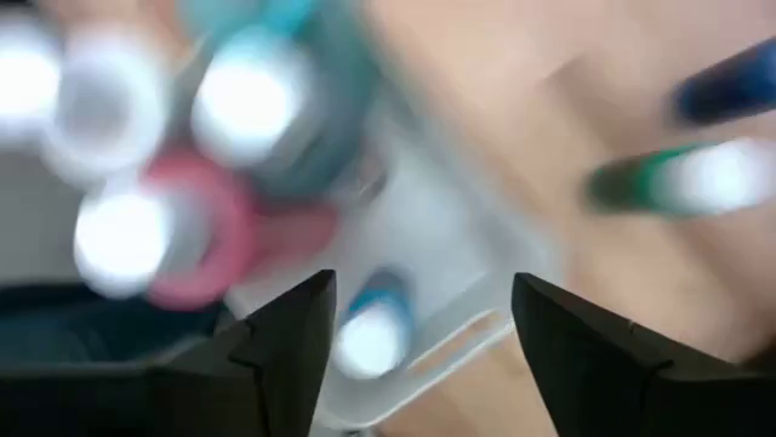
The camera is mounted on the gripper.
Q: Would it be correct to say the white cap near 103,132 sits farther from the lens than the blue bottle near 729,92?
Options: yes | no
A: no
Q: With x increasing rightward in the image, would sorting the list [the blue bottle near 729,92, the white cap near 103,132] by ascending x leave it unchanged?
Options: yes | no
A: no
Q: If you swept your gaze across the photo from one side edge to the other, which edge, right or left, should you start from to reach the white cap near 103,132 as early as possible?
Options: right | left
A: left
